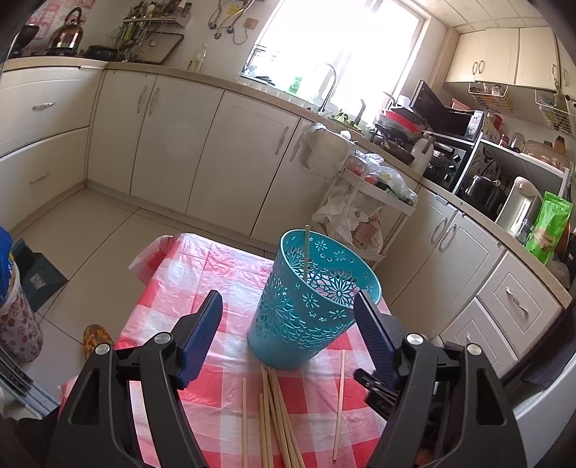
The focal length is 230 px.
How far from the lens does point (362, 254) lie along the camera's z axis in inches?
39.64

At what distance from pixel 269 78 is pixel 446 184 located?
4.337ft

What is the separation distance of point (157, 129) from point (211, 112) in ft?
0.948

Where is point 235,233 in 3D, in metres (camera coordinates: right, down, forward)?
(-0.280, -0.004, 1.186)

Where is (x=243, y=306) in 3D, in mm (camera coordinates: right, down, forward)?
(-71, 115, 340)

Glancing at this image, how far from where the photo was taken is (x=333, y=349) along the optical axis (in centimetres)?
33.4

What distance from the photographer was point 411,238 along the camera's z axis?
1.054 meters

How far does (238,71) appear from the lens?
3.872 ft

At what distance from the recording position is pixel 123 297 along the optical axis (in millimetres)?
629

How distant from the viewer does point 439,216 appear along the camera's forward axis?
2.956 ft

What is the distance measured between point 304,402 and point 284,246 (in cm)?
20.9

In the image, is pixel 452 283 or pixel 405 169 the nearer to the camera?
pixel 452 283

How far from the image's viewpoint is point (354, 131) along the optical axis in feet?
3.153

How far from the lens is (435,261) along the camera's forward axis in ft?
2.817

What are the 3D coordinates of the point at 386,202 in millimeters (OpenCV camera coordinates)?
(404, -131, 856)

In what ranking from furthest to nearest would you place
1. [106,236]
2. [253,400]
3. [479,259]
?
[106,236]
[479,259]
[253,400]

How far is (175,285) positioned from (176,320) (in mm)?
66

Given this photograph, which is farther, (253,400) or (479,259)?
(479,259)

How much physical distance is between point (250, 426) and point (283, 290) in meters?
0.167

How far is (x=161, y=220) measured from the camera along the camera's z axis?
1086 mm

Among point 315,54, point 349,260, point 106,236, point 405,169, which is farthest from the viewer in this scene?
point 315,54

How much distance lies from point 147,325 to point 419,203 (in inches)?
49.15

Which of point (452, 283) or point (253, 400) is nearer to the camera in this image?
point (253, 400)
